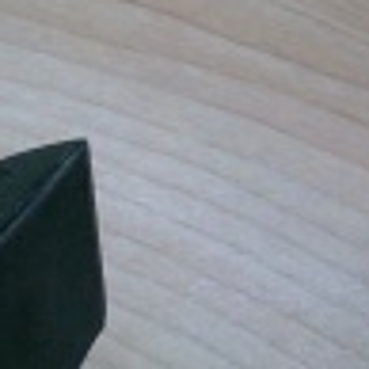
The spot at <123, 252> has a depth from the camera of 152 mm.
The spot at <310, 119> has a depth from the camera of 155 mm.
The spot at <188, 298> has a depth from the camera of 145 mm.
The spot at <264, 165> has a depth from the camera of 153 mm.
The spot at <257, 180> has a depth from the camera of 152 mm.
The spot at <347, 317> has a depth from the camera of 136 mm.
